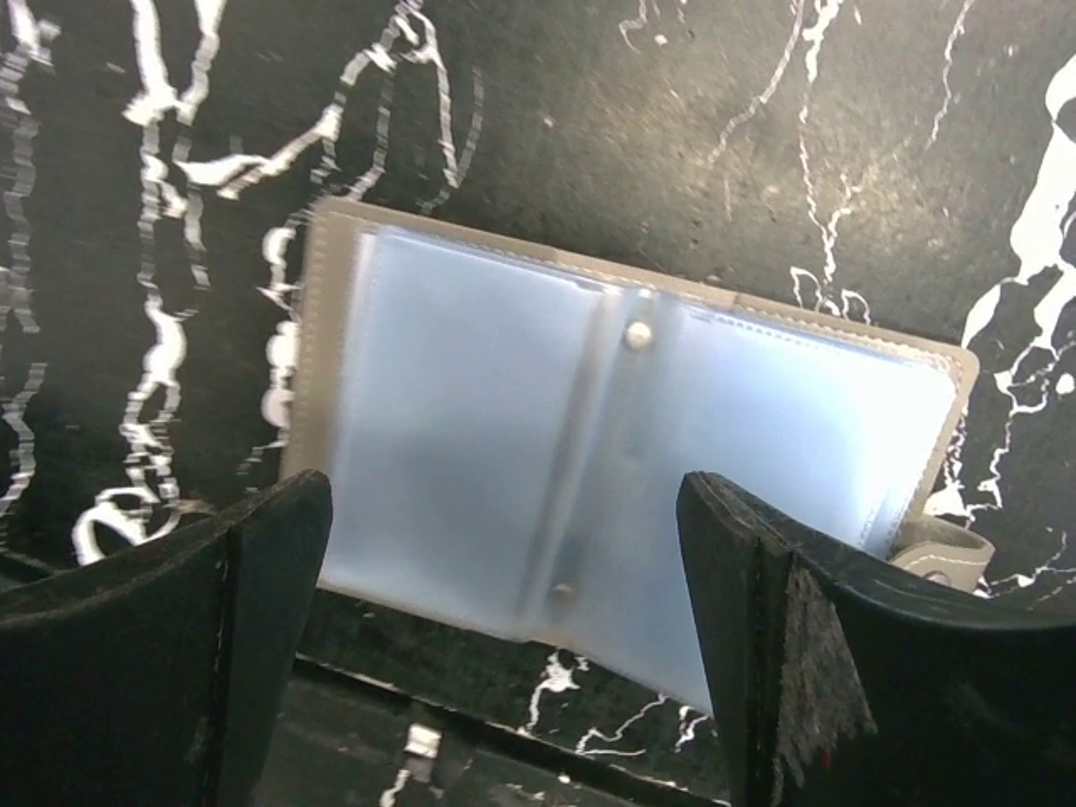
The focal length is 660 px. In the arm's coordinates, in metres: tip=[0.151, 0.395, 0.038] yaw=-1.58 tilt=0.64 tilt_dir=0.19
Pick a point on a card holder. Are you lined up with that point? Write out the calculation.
Card holder: at (510, 402)
Going straight down, the gripper lands at: (514, 460)
Gap right in the picture ~ -0.001 m
Gap up in the picture ~ 0.015 m
Picture right, in the arm's axes = (cos(yaw), sin(yaw)) = (cos(-1.58), sin(-1.58)) = (-0.009, -1.000)
Picture up, in the arm's axes = (-sin(yaw), cos(yaw)) = (1.000, -0.009)
Move = gap right * picture right + gap up * picture up = -0.001 * (-0.009, -1.000) + 0.015 * (1.000, -0.009) = (0.015, 0.001) m
Goal = tip + move = (0.151, 0.395) + (0.015, 0.001) = (0.166, 0.396) m
Length of the move = sqrt(0.015**2 + 0.001**2) = 0.015 m
Lined up (within 0.02 m)? 0.015 < 0.02, so yes
